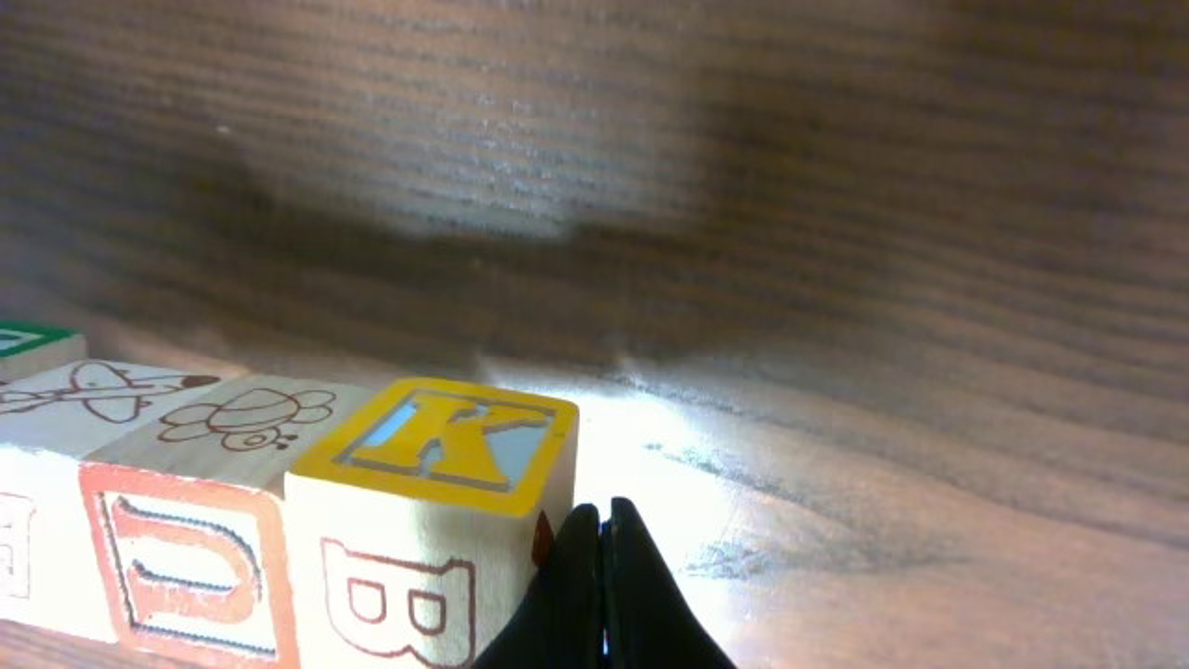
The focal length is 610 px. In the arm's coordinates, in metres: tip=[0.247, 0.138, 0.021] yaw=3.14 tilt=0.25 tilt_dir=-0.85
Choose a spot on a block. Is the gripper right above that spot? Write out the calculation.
Block: pixel (431, 489)
Spot straight below the gripper: (616, 454)
Offset right in the picture: about -0.015 m
Offset up in the picture: about 0.020 m (measured parallel to the ground, though from here the point appears below the landing spot)
Picture right, in the arm's axes = (cos(yaw), sin(yaw)) = (cos(3.14), sin(3.14)) = (-1.000, 0.002)
Picture up, in the arm's axes = (-sin(yaw), cos(yaw)) = (-0.002, -1.000)
Move = offset right * picture right + offset up * picture up = -0.015 * (-1.000, 0.002) + 0.020 * (-0.002, -1.000) = (0.015, -0.020) m
New position = tip + move = (0.247, 0.138) + (0.015, -0.020) = (0.262, 0.118) m
Length of the move = sqrt(0.015^2 + (-0.020)^2) = 0.025 m
Lined up (within 0.02 m)? 0.025 >= 0.02, so no
